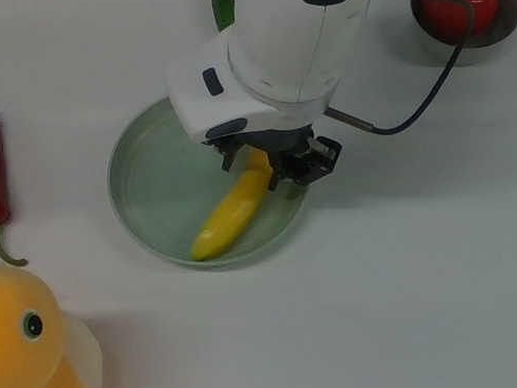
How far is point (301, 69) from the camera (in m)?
0.620
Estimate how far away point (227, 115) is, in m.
0.671
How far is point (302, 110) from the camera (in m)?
0.682
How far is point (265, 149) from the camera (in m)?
0.753
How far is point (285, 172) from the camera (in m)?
0.839
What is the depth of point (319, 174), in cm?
81.3
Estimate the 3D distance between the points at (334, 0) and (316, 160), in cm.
25.9
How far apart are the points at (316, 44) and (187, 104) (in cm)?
12.8
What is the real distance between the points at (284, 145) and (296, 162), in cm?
9.4
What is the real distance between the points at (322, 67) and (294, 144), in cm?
14.3
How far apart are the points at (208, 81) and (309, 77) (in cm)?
8.4
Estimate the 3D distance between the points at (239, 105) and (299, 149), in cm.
12.5
